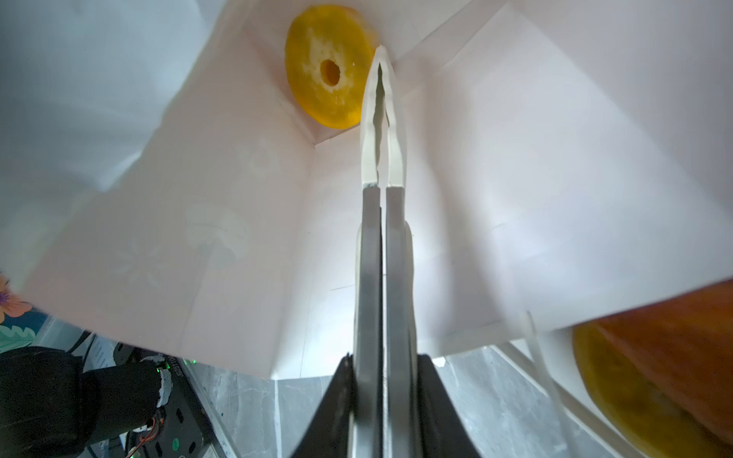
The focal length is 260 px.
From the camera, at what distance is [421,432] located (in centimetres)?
7.5

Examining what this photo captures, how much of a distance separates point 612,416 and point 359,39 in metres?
0.24

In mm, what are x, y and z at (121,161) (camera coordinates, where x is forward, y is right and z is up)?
(79, -70, 18)

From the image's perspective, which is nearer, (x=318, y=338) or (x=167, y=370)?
(x=318, y=338)

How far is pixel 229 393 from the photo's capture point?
29.0cm

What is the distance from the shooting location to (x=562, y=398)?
0.536 feet

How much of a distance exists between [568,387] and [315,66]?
0.26m

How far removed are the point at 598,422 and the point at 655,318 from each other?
9.1cm

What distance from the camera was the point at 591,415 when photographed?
0.507 feet

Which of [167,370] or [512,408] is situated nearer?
[512,408]

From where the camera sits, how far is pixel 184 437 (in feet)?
0.95

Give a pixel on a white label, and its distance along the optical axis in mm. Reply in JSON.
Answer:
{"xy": [166, 384], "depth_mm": 313}

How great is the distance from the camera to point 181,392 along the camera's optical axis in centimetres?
30.7

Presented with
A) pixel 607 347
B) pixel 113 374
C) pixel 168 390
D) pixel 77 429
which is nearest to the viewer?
pixel 607 347

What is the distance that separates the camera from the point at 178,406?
0.30 metres

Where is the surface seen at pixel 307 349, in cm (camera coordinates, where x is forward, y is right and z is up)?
(16.1, -3.4, -6.8)

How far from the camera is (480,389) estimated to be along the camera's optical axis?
188 mm

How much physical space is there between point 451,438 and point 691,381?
0.12 metres
